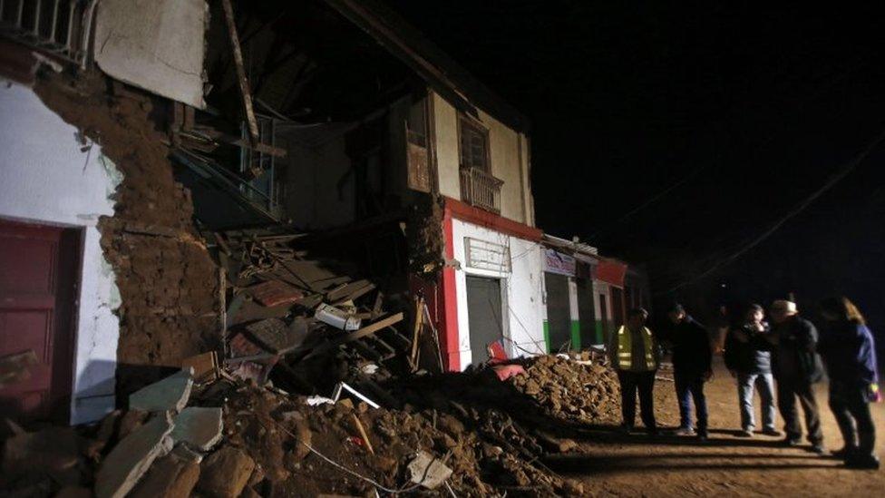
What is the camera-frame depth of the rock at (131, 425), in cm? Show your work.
Edge pixels: (117, 437), (149, 414)
Physical size across the line of sight ≈ 32.5 cm
Apparent size = √((149 - 117)² + (437 - 414)²) = 39 px
Focal length ≈ 450 px
Depth = focal length × physical size / apparent size = 450 × 32.5 / 39 = 375.0 cm
